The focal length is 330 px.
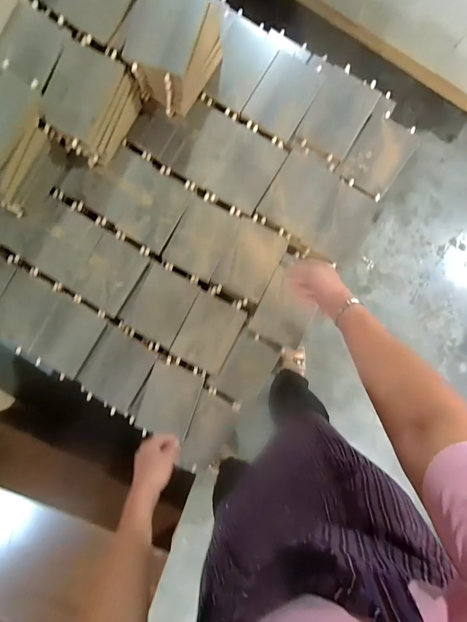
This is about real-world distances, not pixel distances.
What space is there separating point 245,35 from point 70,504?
5.335 feet

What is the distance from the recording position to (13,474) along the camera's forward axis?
46.40 inches

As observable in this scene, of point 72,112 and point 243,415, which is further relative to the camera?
point 243,415

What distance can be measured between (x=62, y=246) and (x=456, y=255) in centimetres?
131.6

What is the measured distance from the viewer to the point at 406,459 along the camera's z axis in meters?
0.322

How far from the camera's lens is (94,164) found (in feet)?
2.344

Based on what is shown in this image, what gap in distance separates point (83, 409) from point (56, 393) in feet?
0.410

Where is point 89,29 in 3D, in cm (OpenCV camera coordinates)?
(-26.8, -52.3, 61.9)

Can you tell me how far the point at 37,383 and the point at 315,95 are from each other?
4.263 ft

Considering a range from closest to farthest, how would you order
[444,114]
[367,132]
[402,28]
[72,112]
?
[72,112]
[367,132]
[402,28]
[444,114]

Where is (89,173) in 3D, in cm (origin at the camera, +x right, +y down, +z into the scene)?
(-32.0, -30.5, 73.8)

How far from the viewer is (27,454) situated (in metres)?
1.214

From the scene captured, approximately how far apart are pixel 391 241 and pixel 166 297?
36.34 inches

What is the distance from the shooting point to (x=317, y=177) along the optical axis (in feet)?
2.356

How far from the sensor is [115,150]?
716mm

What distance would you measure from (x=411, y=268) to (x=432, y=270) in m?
0.081

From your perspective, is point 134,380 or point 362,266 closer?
point 134,380

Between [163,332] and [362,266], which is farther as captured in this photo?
[362,266]

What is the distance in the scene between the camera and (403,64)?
110.6 cm

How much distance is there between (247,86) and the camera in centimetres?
77.5

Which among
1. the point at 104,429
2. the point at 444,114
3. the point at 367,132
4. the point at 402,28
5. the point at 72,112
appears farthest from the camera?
the point at 104,429

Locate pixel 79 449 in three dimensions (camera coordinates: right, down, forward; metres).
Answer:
(-0.618, 0.554, 1.335)

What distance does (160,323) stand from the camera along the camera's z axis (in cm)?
73.9
